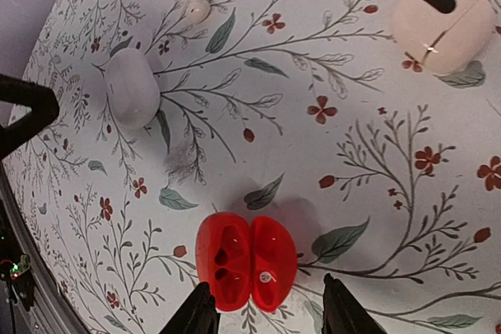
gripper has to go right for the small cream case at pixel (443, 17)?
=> yes
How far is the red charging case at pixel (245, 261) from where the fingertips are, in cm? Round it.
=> 3 centimeters
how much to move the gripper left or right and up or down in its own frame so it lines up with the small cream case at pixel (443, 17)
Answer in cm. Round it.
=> right 8 centimeters / up 10 centimeters
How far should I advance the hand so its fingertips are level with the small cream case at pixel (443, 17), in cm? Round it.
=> 5 centimeters
